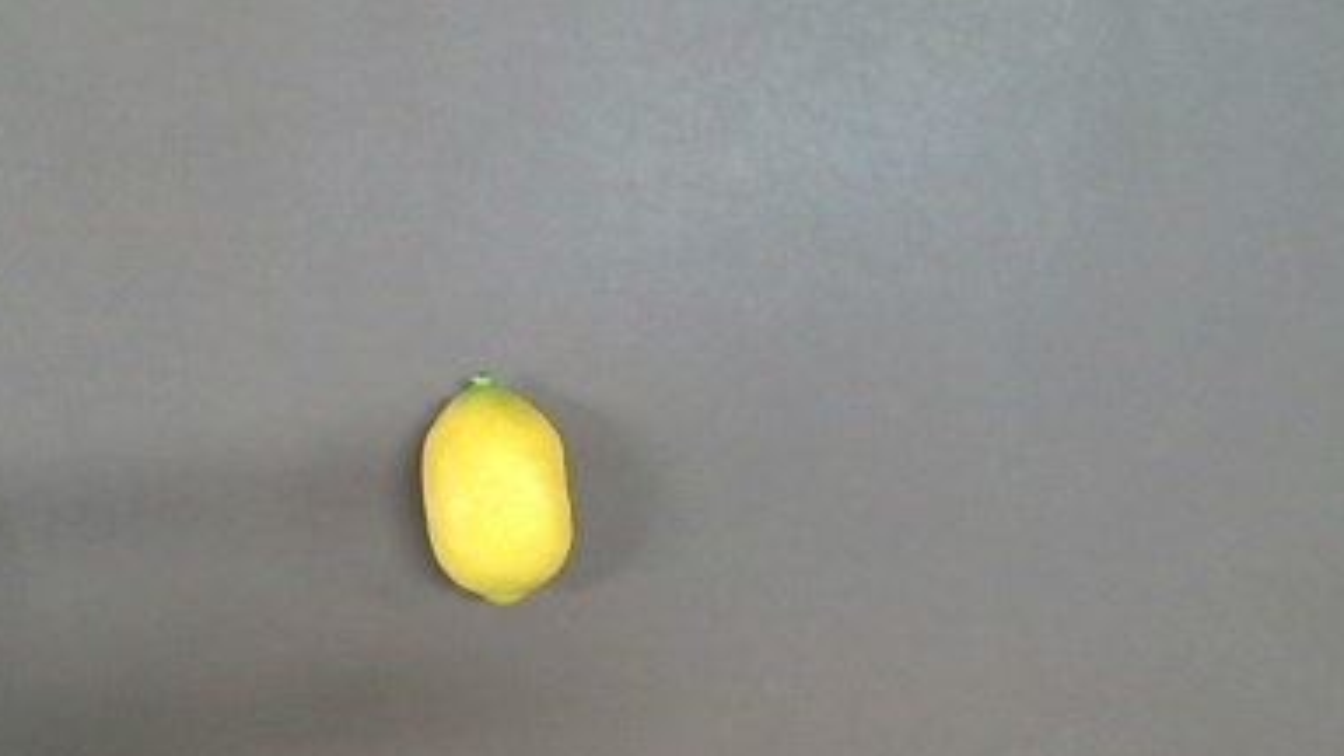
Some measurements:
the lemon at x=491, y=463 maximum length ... 93 mm.
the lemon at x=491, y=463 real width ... 58 mm.
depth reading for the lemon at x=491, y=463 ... 538 mm.
